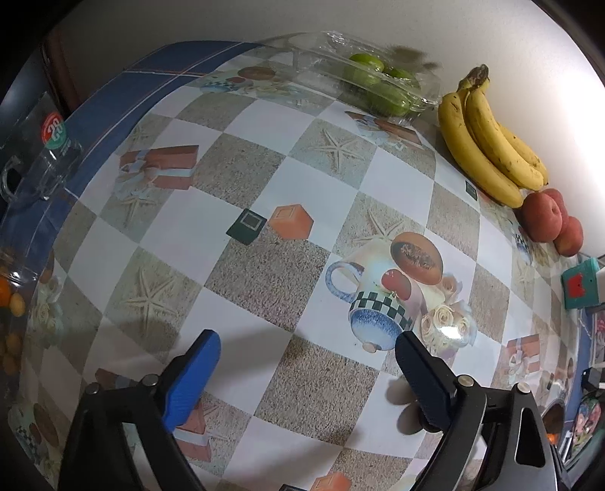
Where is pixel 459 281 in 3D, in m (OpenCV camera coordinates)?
(0.136, 0.014, 0.173)

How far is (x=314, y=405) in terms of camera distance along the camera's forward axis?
132 millimetres

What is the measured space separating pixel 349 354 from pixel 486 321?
0.476ft

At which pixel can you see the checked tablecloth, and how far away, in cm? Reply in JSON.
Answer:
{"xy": [264, 170], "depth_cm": 17.5}

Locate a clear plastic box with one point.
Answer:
(378, 79)

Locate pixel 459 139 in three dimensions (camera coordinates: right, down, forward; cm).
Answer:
(17.6, -14.5, 19.4)

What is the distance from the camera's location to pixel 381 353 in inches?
5.84

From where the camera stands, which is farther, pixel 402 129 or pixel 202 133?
pixel 402 129

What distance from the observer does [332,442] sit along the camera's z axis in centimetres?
12.5

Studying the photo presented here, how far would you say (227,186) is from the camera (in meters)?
0.167

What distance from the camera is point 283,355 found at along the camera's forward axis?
0.139m

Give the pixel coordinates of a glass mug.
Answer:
(22, 177)

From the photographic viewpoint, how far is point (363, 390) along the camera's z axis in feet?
0.456

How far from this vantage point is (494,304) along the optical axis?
173 mm

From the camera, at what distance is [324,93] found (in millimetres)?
225

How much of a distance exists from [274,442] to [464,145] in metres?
0.334

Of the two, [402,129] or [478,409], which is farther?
[402,129]

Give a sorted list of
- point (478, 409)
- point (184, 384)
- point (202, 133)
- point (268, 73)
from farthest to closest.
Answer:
1. point (268, 73)
2. point (202, 133)
3. point (184, 384)
4. point (478, 409)

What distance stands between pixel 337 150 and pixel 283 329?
6.23 inches

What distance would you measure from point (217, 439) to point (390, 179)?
249 mm
